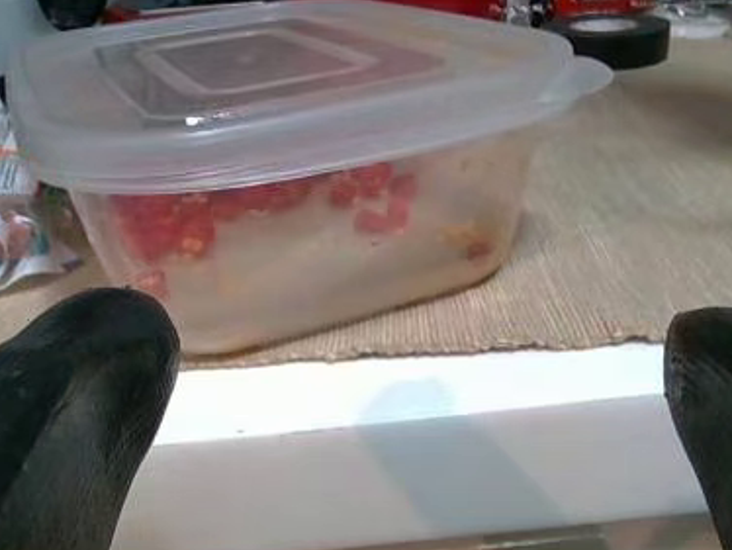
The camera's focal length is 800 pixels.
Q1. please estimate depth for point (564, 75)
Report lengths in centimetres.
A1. 18.0

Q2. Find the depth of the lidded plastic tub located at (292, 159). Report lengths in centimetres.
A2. 15.5

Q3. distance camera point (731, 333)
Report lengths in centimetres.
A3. 8.9

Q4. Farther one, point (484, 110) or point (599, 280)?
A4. point (599, 280)

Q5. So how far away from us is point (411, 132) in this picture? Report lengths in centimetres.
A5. 16.4

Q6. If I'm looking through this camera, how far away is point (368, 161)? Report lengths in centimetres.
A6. 16.0

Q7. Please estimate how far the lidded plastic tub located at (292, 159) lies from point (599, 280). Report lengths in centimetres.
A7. 9.7

